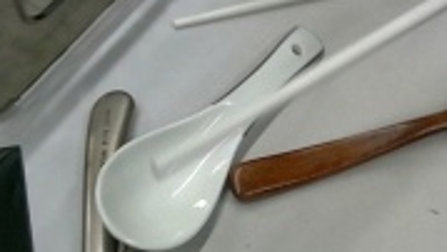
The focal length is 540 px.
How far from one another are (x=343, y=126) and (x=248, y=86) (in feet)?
0.152

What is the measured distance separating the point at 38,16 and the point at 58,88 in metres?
0.036

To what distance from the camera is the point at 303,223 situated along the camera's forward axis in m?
0.215

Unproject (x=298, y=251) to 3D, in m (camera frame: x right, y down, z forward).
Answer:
(0.029, 0.048, 0.209)

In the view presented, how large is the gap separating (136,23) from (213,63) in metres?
0.044

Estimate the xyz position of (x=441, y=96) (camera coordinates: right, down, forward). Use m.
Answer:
(0.100, -0.014, 0.249)

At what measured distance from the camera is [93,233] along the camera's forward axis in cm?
20.0

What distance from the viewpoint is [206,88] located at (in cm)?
24.5

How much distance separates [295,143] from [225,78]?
4.5cm

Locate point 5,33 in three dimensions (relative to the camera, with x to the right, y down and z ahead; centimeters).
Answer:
(-8.3, -3.5, 20.6)

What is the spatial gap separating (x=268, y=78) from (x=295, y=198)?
0.053m

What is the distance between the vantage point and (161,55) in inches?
9.97

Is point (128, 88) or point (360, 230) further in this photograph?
point (128, 88)

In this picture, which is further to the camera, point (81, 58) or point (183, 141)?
point (81, 58)

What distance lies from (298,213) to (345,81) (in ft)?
0.231

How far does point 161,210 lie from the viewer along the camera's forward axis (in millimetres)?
200

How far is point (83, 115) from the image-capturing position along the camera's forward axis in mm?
235

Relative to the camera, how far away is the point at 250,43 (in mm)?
259

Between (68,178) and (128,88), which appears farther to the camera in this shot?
(128,88)

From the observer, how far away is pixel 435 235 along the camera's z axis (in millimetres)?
214

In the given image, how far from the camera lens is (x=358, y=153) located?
0.736ft
